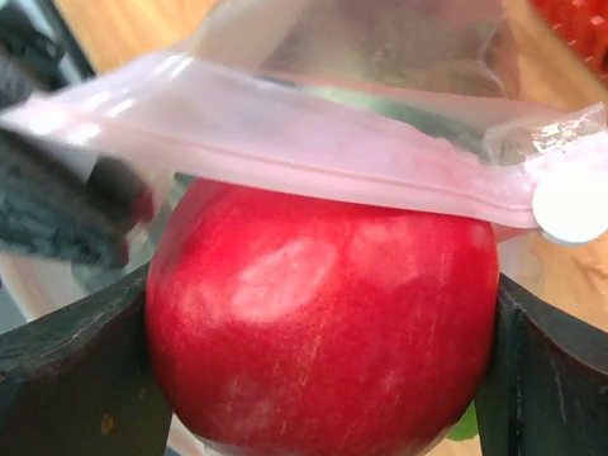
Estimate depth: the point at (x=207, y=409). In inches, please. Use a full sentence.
From the lens, the point at (x=207, y=409) is about 3.7 in away.
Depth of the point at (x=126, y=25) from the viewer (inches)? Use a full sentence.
Relative to the camera, the point at (x=126, y=25) sits at a depth of 17.1 in.
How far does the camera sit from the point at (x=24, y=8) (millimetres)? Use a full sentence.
The estimated depth of the point at (x=24, y=8) from the camera is 466 mm.
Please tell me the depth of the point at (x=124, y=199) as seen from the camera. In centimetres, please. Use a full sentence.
The camera sees the point at (x=124, y=199) at a depth of 8.8 cm.
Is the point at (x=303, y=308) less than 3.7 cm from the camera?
no
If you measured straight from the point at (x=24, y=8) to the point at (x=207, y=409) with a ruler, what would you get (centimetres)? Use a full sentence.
The Euclidean distance from the point at (x=24, y=8) to the point at (x=207, y=409) measures 48.1 cm.
